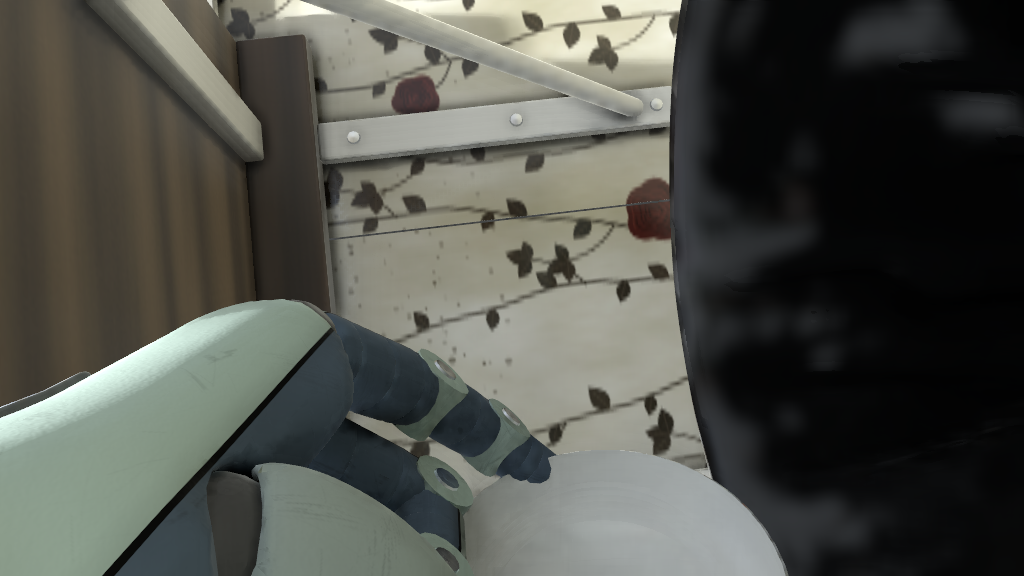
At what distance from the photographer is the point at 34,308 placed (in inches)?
8.72

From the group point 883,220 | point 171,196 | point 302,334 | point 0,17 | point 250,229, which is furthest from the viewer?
point 250,229

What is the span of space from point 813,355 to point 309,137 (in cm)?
31.2

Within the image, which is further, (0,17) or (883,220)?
(883,220)

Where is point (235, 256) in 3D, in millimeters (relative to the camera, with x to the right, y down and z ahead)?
(-149, -17, 418)

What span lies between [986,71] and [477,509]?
212 millimetres

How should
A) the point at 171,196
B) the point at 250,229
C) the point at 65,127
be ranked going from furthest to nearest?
the point at 250,229 > the point at 171,196 > the point at 65,127

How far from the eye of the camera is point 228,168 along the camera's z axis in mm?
424

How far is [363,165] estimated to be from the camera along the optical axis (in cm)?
48.0

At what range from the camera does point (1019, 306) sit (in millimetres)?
275

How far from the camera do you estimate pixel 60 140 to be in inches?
9.74

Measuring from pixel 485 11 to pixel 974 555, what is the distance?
1.319ft

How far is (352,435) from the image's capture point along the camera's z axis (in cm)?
13.6

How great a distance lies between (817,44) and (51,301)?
9.99 inches

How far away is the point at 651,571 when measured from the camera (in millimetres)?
151

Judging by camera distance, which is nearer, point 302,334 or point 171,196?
point 302,334

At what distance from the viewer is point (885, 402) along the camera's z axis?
275 mm

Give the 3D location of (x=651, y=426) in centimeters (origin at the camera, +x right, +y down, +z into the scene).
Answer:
(8.3, 8.3, 46.2)

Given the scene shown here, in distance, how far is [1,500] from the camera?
0.198 ft

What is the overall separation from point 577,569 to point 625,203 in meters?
0.350

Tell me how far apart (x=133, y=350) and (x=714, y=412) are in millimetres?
213

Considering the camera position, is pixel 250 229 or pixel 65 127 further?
pixel 250 229

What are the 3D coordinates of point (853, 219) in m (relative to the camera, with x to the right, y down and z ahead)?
(0.121, -0.024, 0.273)
